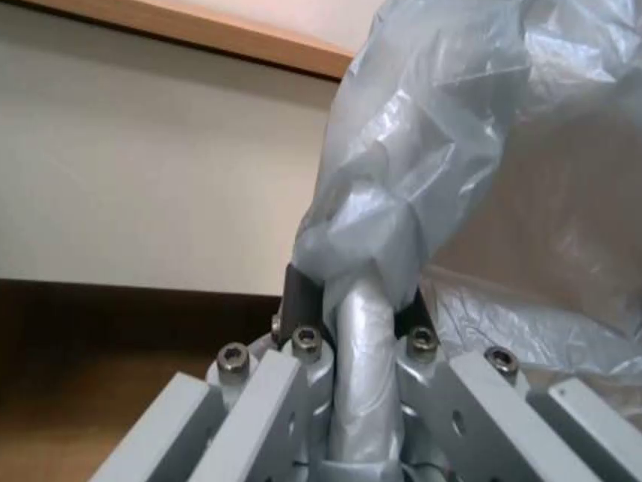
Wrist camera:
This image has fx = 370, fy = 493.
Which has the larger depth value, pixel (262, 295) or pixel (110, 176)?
Pixel (262, 295).
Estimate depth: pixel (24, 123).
Approx. 20.7 cm.
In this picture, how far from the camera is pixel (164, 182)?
Approx. 23.6 cm.
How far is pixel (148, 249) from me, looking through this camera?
Approx. 24.8 cm.
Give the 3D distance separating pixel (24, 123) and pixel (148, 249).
Approx. 8.9 cm.
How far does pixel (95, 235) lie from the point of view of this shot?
Approx. 23.6 cm.
